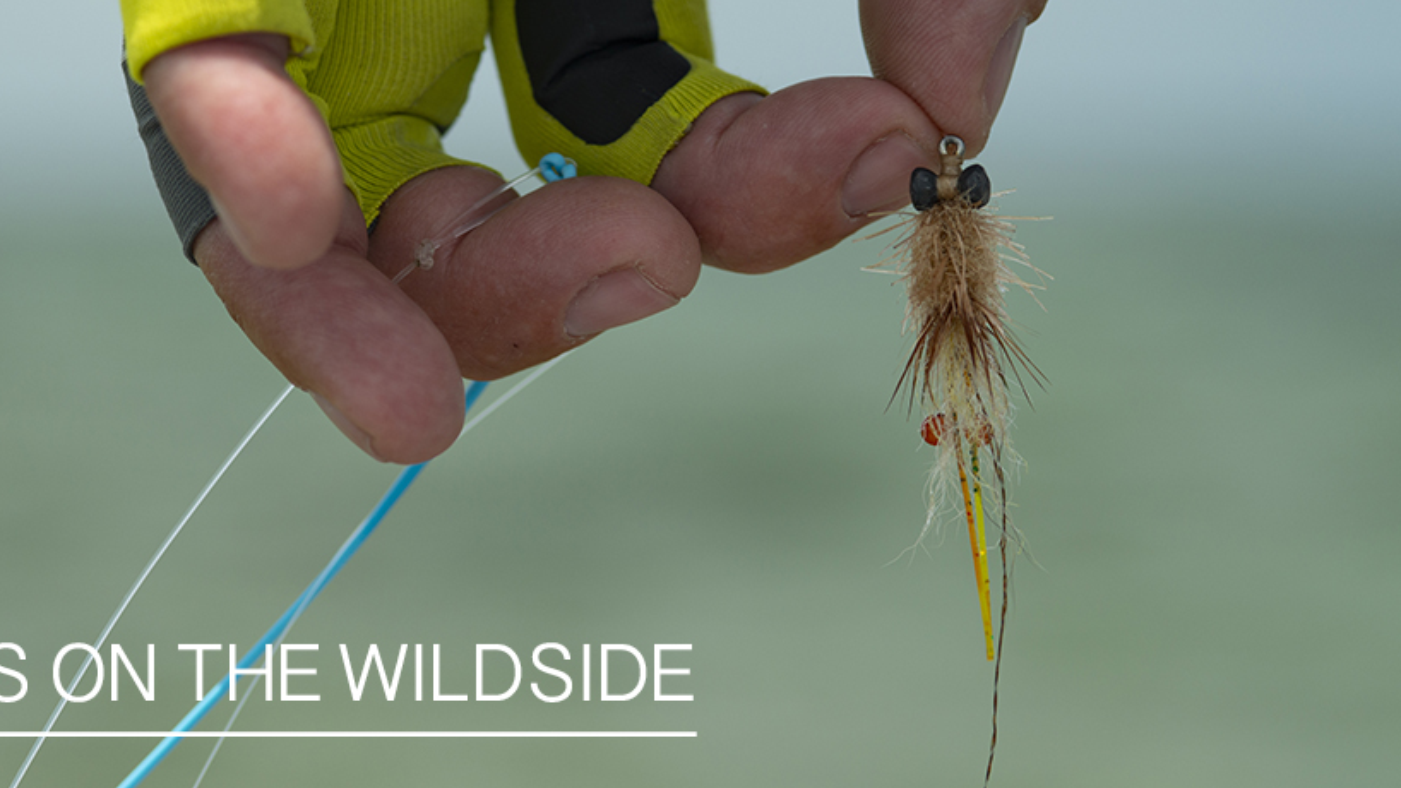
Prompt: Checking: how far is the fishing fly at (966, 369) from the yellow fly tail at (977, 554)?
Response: ~21mm

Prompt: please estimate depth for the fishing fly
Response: ~232mm

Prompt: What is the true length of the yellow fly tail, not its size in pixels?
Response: ~24mm

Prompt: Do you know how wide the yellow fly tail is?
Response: ~2mm

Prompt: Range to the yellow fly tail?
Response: ~233mm

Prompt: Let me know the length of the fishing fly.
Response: ~72mm

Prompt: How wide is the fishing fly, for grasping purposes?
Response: ~15mm

